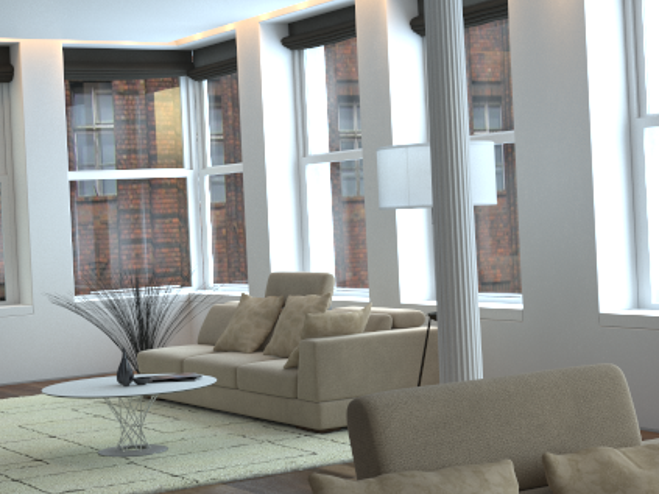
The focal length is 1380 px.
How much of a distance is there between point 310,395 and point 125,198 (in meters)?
5.06

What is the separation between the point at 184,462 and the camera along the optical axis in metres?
7.64

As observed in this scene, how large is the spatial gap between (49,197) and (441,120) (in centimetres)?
712

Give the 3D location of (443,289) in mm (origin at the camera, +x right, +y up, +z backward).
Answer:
(470, -174, -5751)

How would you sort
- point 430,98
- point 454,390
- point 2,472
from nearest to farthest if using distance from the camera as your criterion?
point 454,390 → point 430,98 → point 2,472

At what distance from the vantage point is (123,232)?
1295 centimetres

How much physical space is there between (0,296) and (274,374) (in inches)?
173

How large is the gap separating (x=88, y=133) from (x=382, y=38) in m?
3.79

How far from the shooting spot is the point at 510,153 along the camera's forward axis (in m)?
9.52

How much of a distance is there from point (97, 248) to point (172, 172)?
3.50ft

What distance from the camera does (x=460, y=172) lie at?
225 inches

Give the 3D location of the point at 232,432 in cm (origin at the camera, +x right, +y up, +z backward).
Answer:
(-60, -116, -863)

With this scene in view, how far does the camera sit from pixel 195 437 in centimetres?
849

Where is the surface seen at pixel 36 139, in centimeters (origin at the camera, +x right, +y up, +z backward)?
(-259, 95, -1214)

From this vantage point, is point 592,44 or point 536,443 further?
point 592,44

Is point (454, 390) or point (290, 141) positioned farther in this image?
point (290, 141)

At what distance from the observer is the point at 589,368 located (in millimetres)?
3404

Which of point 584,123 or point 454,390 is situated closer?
point 454,390

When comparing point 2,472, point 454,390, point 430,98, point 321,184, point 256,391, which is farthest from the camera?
point 321,184

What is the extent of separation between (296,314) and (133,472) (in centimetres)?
234

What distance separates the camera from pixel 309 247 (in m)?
11.7

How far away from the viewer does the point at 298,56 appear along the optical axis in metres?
11.8

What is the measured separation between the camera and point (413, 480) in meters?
2.89
